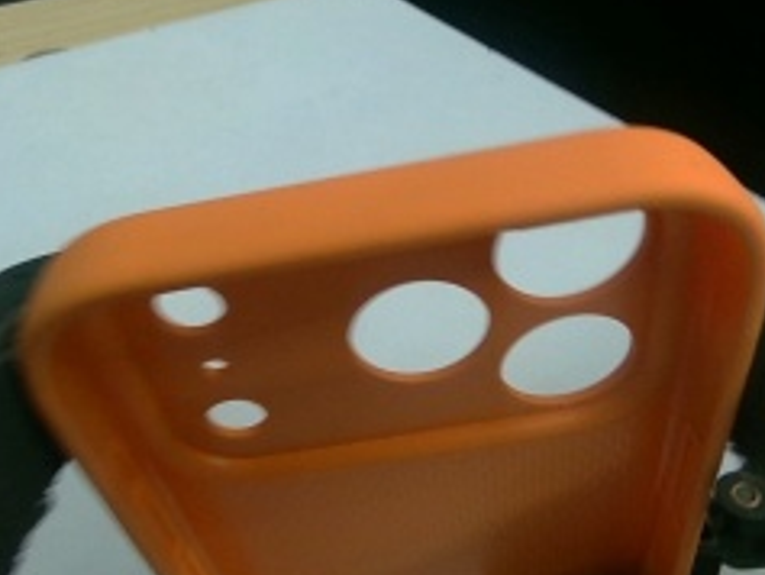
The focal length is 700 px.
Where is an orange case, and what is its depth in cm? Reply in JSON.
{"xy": [427, 499], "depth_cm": 9.5}
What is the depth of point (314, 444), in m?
0.089
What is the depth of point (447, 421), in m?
0.089
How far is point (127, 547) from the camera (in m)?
0.202
